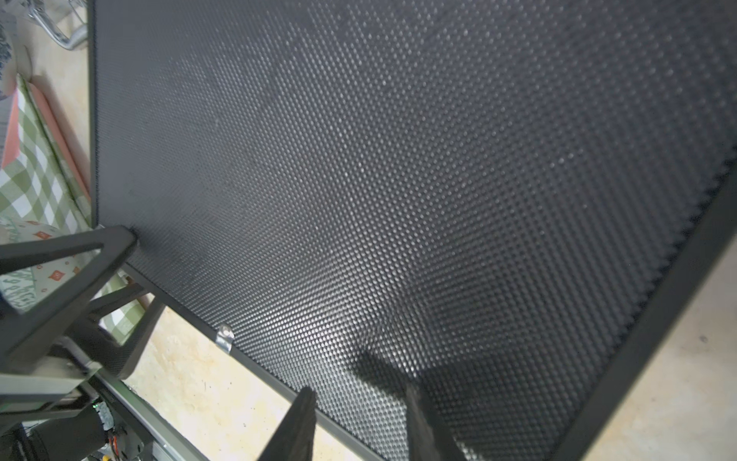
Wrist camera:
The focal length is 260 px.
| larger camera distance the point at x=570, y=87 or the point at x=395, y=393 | The point at x=395, y=393. |
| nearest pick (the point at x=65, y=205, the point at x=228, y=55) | The point at x=228, y=55. |
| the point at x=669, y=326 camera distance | 6 cm. |
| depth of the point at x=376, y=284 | 10 cm. |
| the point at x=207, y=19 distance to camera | 11 cm. |
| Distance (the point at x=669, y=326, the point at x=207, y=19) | 18 cm. |
